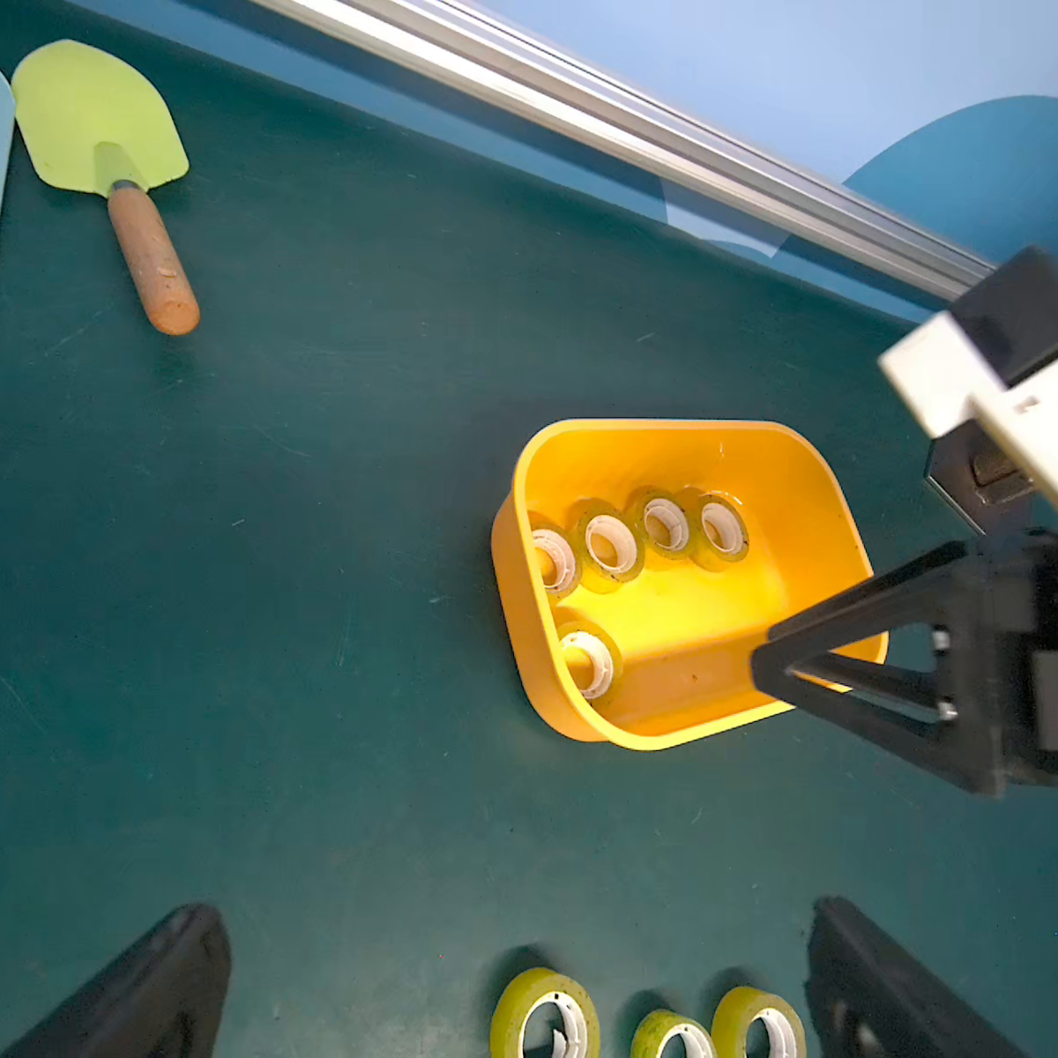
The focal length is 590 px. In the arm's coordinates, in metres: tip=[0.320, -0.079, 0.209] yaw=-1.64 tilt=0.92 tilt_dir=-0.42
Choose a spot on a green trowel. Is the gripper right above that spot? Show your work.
Green trowel: at (99, 118)
Going straight down, the gripper lands at: (338, 846)
Gap right in the picture: about -0.158 m
Gap up in the picture: about 0.333 m
Picture right, in the arm's axes = (cos(yaw), sin(yaw)) = (cos(-1.64), sin(-1.64)) = (-0.069, -0.998)
Picture up, in the arm's axes = (-sin(yaw), cos(yaw)) = (0.998, -0.069)
Move = gap right * picture right + gap up * picture up = -0.158 * (-0.069, -0.998) + 0.333 * (0.998, -0.069) = (0.343, 0.135) m
Goal = tip + move = (0.320, -0.079) + (0.343, 0.135) = (0.663, 0.056) m
Distance to move = sqrt(0.343^2 + 0.135^2) = 0.369 m
Lined up (within 0.02 m)? 0.369 >= 0.02, so no
